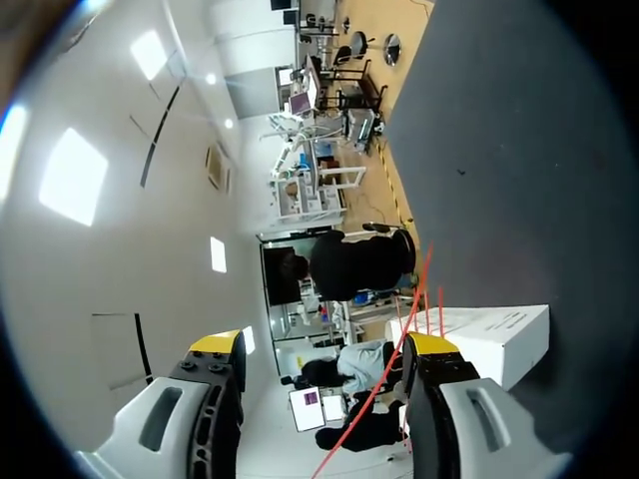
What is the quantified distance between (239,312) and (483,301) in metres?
4.493

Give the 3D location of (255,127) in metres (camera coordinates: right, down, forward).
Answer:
(-1.929, -3.242, 4.983)

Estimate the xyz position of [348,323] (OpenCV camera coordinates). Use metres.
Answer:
(0.214, 0.701, 1.748)

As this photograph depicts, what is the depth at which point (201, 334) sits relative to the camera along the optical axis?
2.375 meters

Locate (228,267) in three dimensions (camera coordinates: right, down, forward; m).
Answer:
(-1.919, 0.479, 3.870)

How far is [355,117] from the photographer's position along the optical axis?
2.029 metres

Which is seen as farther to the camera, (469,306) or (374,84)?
(374,84)

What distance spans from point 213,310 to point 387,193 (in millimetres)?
3092

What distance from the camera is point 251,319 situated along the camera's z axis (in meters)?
4.689

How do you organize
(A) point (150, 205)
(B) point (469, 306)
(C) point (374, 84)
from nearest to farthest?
(B) point (469, 306) → (A) point (150, 205) → (C) point (374, 84)

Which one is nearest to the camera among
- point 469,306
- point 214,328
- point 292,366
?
point 469,306

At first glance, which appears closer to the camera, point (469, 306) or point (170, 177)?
point (469, 306)

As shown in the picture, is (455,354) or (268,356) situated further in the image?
(268,356)

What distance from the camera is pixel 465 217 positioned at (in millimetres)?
283

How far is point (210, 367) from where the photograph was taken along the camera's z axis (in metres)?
0.062

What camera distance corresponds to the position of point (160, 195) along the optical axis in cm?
185.5

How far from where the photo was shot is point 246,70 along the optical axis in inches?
134.84

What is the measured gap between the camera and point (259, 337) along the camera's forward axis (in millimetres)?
4971

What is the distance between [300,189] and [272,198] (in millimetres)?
724

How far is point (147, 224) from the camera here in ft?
5.276

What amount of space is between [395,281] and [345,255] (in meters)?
0.415

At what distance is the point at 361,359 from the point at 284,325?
508.0 cm

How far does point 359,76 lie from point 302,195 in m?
2.962
